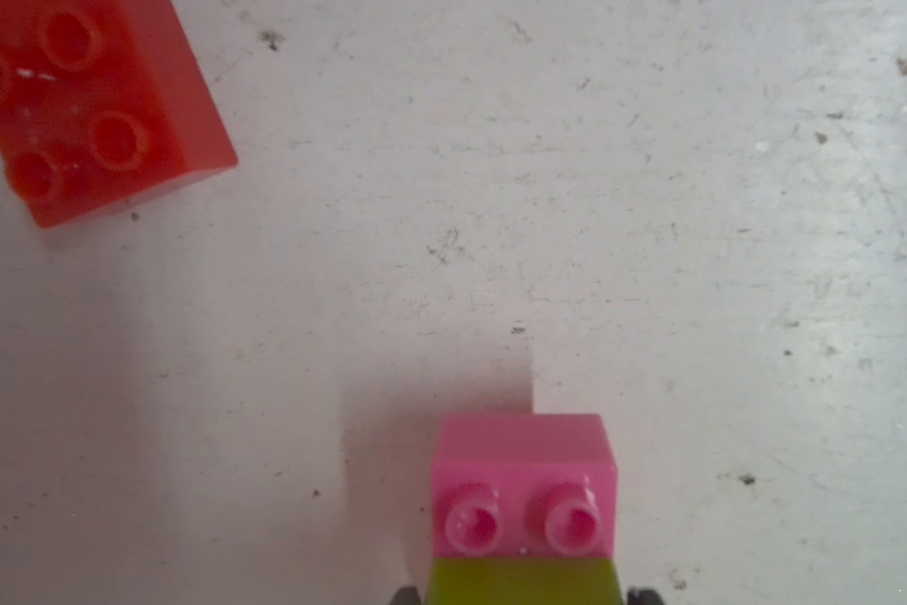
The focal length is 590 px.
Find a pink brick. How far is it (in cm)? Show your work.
Position in the image: (521, 469)
Edge pixels: (432, 485), (616, 485)
Span in pixels = 616 - 432 = 184 px
True span ≈ 3.0 cm
Distance = focal length · true span / span in pixels = 590 · 3.0 / 184 = 9.6 cm
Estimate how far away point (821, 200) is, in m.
0.125
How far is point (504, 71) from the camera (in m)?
0.118
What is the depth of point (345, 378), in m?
0.133
